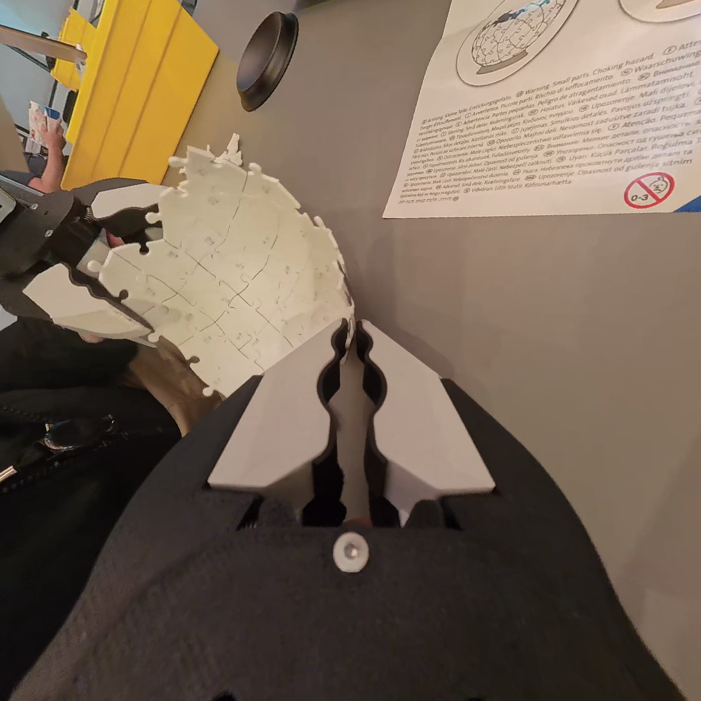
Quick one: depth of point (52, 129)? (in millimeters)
It's about 1294 millimeters away.
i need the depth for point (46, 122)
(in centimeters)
That's 128.7 centimeters.
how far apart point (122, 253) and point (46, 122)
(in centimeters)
Best guess: 191.4 centimeters.
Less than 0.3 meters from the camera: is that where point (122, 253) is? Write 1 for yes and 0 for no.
1
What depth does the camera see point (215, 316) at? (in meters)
Roughly 0.172 meters from the viewpoint.
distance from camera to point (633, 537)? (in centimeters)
Depth: 9.0 centimeters.
